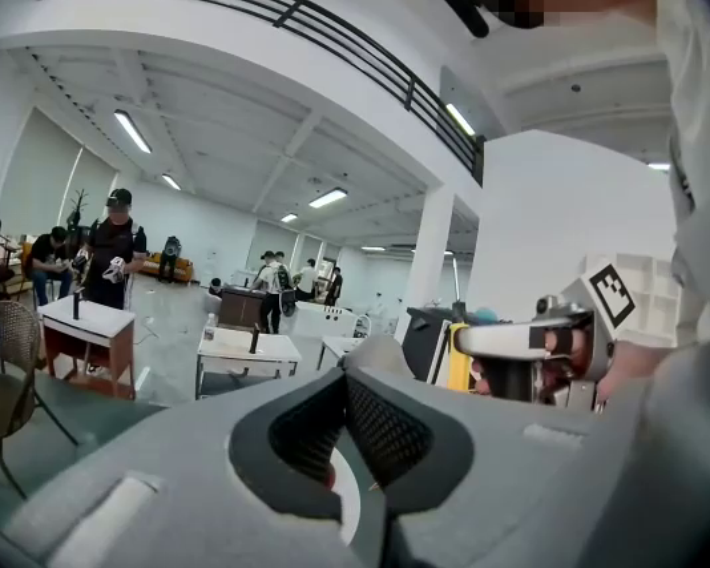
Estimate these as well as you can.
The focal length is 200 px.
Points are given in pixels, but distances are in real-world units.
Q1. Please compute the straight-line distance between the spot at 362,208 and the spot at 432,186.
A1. That's roughly 208 cm.

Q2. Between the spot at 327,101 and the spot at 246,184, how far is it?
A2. Roughly 343 cm.

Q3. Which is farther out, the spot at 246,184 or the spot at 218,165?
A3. The spot at 246,184 lies farther out.

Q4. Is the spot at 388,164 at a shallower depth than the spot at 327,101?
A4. No.

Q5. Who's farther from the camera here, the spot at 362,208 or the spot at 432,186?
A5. The spot at 362,208.

